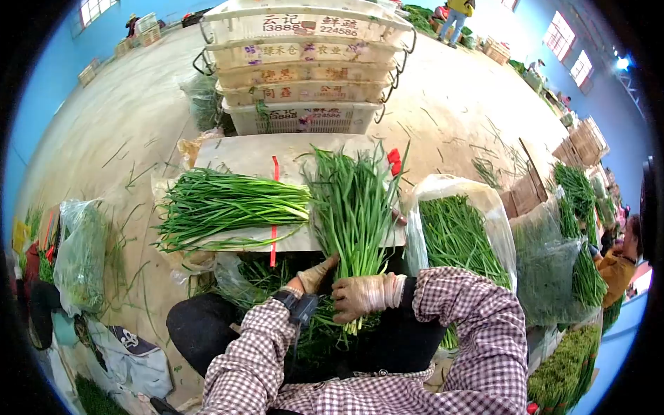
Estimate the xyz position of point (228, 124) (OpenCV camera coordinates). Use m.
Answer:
(-0.587, -0.477, 1.056)

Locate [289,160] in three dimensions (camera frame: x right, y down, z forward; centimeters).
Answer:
(-13.6, -15.3, 67.4)

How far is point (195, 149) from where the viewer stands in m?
0.764

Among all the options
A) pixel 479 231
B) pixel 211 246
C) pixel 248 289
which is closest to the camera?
pixel 211 246

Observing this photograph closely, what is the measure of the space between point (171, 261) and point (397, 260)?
0.837m

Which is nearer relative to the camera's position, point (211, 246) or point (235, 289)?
point (211, 246)

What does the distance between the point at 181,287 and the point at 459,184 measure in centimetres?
116.7

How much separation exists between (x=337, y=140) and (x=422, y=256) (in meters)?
0.479

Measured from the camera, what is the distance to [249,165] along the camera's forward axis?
647 mm

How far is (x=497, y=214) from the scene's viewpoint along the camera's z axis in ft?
2.086

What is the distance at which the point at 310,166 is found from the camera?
26.21 inches

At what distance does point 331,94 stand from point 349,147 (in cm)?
22.8

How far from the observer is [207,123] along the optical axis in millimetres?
985

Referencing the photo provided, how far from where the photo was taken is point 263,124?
0.824 m

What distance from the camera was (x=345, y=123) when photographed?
35.57 inches

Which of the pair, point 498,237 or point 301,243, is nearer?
point 301,243

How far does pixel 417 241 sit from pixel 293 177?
0.413m

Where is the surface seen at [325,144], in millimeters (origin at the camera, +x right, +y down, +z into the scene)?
(-22, -218, 723)

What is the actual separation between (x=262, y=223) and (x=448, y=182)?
58.5 centimetres

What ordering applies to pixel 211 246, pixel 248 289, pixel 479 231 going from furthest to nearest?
pixel 479 231
pixel 248 289
pixel 211 246

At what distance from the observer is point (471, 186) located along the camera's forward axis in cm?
63.7

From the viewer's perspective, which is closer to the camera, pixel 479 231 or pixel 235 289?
pixel 235 289

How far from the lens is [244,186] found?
22.16 inches
